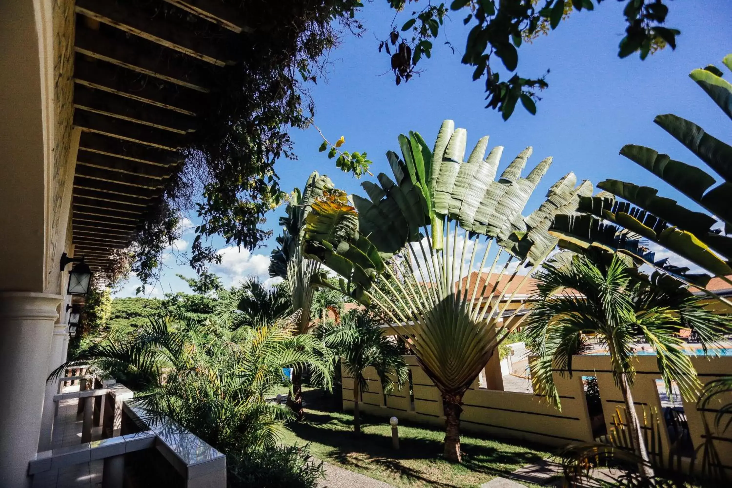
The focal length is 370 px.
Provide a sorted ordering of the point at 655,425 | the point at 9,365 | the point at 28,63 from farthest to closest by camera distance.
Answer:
the point at 655,425 > the point at 9,365 > the point at 28,63

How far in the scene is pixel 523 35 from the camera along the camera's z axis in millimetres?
2264

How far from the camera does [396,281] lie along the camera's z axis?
24.5ft

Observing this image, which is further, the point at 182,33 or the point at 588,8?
the point at 182,33

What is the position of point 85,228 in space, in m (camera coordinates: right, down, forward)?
(-4.52, -0.25, 6.00)

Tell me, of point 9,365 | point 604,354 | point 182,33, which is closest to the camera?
point 182,33

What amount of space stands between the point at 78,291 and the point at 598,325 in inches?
279

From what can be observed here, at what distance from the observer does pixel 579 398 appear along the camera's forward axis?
304 inches

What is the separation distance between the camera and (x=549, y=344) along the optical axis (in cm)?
599

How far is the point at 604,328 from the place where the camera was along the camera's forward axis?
16.5ft

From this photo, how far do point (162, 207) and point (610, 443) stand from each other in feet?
18.6

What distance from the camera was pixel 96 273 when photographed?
10.5 meters

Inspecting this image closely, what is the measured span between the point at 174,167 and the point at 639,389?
837cm

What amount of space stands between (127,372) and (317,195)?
674 cm

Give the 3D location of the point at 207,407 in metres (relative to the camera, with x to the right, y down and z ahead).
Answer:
(-1.90, 1.96, 4.46)

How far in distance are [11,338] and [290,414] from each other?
10.7 ft

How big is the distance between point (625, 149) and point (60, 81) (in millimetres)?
5342

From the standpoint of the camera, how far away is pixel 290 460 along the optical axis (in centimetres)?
423

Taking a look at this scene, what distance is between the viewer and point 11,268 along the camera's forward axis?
112 inches

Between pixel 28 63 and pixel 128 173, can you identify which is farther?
pixel 128 173

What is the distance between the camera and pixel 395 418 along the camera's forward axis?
28.0 ft

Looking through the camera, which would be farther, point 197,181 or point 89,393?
point 89,393

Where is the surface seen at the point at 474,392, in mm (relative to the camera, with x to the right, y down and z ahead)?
(2845, 3883, 9727)
